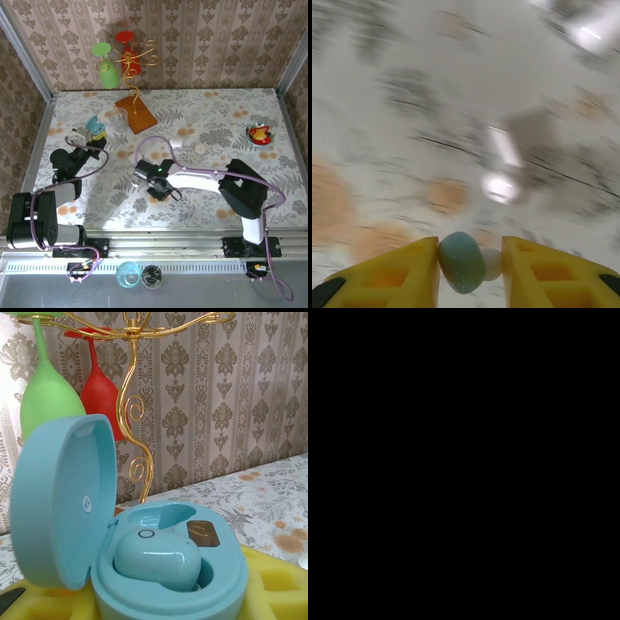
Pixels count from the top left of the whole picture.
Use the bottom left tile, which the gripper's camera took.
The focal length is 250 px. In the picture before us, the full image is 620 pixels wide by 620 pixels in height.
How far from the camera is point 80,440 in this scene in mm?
75

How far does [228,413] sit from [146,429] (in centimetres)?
23.6

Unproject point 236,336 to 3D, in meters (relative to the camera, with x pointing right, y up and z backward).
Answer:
(0.196, 0.306, -0.575)

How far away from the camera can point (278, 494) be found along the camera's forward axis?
571 millimetres

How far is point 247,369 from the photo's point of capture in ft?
2.035

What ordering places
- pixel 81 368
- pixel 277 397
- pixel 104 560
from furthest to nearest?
1. pixel 277 397
2. pixel 81 368
3. pixel 104 560

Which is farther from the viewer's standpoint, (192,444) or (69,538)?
(192,444)

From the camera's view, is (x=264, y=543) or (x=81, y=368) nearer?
(x=264, y=543)

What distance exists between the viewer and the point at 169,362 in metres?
0.521

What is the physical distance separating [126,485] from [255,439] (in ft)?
1.334

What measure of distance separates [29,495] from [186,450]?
1.890 feet

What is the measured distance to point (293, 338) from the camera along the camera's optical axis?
2.162ft

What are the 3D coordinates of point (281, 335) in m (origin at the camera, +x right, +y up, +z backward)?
(0.337, 0.344, -0.636)

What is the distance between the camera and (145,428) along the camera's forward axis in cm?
54.2

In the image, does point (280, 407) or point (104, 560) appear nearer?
point (104, 560)

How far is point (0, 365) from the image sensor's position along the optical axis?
39.6cm

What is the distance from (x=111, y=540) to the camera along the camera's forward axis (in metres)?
0.073

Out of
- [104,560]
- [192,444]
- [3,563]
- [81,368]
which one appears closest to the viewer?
[104,560]

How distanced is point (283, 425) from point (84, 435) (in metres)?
0.809

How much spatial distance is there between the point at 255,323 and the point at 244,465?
0.370m

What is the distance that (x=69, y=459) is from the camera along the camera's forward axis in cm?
6.8

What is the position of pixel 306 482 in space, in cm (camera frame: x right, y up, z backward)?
(39.2, -4.4, -61.7)

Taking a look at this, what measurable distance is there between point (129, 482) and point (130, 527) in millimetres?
487
